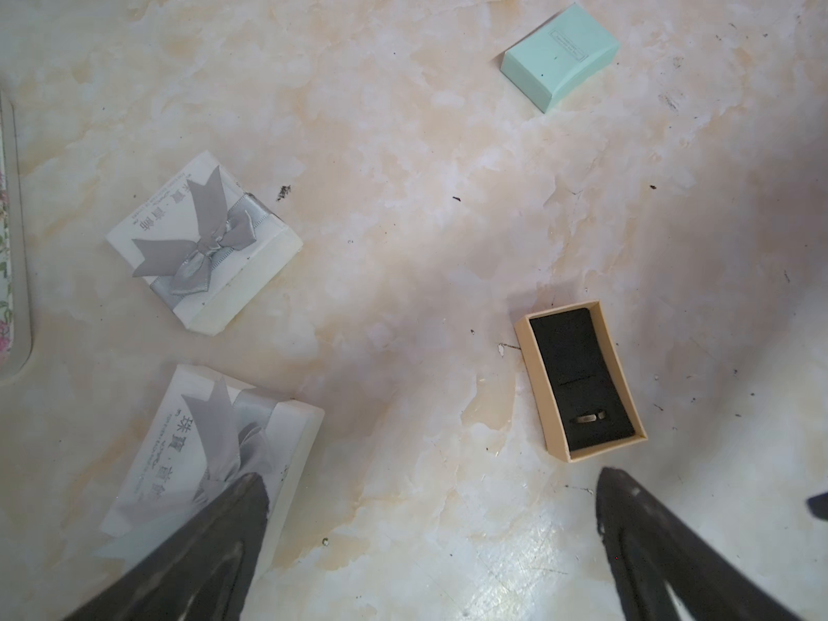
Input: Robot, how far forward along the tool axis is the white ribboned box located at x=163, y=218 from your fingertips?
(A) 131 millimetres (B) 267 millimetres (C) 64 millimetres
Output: A
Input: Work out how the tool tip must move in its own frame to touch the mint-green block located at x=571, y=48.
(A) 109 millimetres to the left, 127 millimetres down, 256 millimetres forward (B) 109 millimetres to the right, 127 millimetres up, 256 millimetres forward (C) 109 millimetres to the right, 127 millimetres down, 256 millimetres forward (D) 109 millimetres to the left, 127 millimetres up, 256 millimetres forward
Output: B
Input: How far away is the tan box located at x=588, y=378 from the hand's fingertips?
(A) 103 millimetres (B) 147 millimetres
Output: B
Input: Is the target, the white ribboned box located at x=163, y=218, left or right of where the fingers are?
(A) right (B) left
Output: B
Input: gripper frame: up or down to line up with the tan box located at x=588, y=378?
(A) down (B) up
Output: A
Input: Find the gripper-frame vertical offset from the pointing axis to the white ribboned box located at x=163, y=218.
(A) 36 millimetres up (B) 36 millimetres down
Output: A
